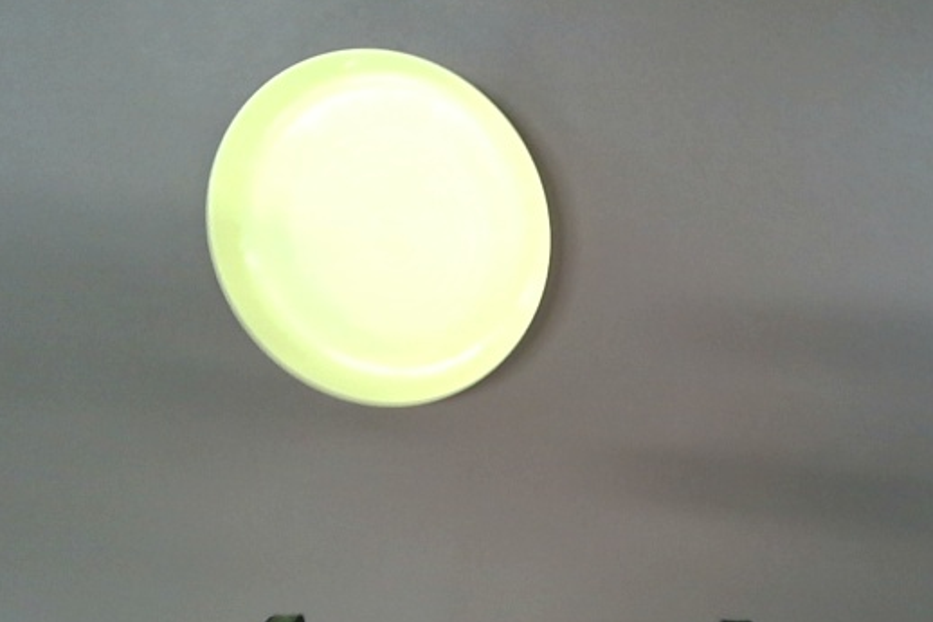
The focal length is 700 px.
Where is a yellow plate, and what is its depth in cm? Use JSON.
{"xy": [379, 217], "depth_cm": 37.9}
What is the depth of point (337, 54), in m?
0.348
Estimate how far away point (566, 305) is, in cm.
39.0
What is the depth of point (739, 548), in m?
0.424
